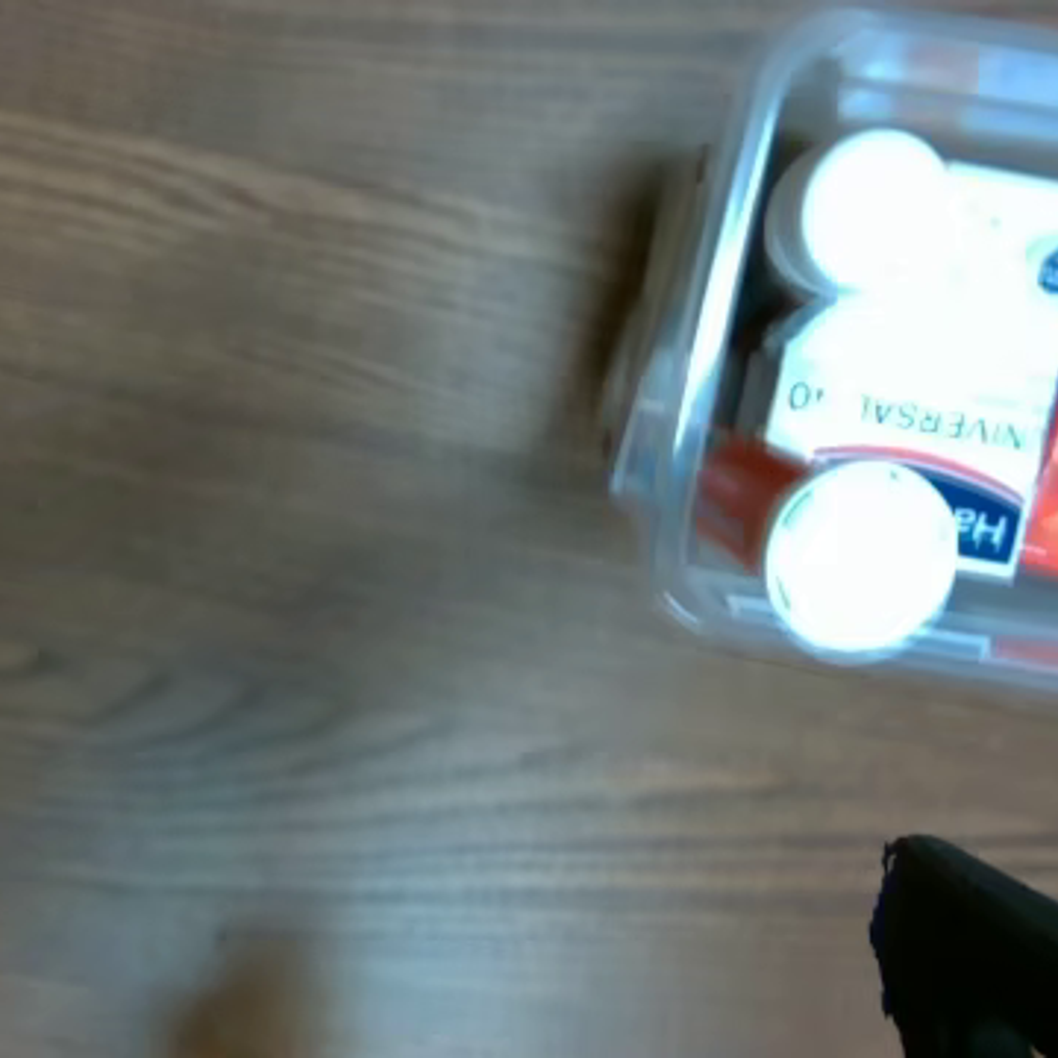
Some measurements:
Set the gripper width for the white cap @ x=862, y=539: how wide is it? 3.3 cm
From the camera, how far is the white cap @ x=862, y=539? 16.4 cm
